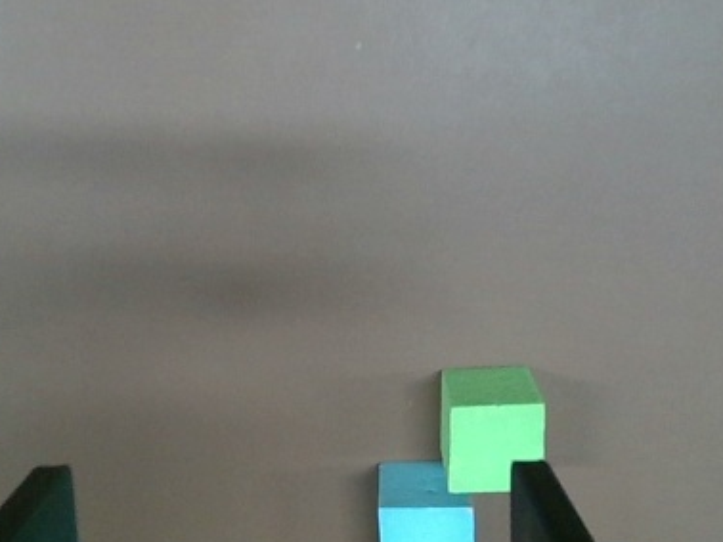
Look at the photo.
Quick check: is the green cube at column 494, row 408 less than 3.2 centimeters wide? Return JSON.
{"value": false}
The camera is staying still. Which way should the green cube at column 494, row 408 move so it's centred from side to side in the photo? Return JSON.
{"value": "left"}
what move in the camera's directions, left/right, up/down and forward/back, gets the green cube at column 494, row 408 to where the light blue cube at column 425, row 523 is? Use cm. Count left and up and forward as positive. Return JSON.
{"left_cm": 4.1, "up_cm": -8.0, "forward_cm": 1.8}
